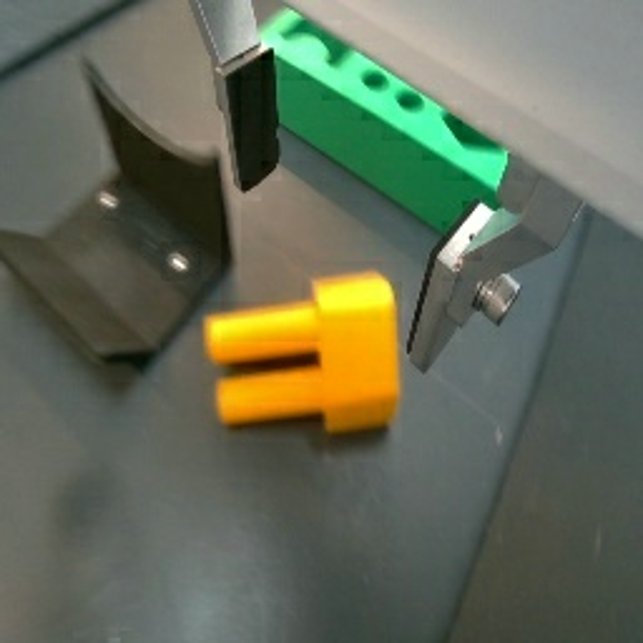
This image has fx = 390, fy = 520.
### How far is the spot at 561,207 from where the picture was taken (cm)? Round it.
9 cm.

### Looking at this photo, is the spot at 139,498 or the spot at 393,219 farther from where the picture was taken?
The spot at 393,219.

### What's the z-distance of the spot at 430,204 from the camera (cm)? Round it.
30 cm.

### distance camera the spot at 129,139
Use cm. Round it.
27 cm.

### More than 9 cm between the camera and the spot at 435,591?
Yes.

